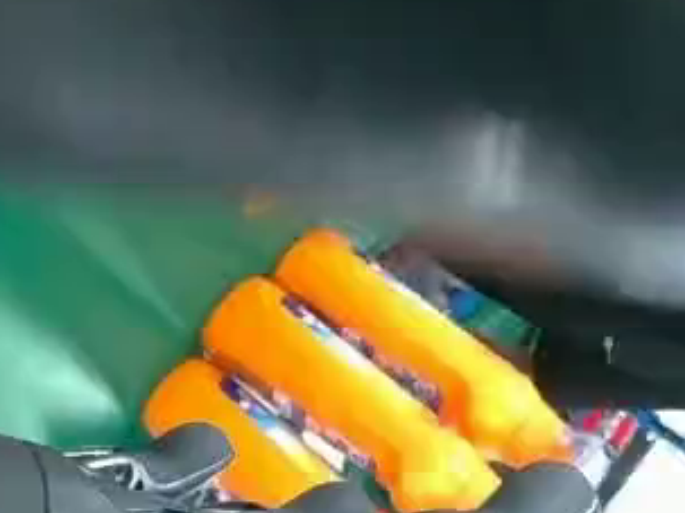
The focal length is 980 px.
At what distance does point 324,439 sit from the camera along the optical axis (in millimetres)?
746

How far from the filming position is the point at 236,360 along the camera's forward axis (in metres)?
0.776

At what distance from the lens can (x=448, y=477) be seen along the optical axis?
69.6cm

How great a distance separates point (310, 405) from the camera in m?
0.739

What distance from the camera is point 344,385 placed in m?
0.733

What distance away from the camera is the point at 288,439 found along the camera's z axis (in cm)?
76.1
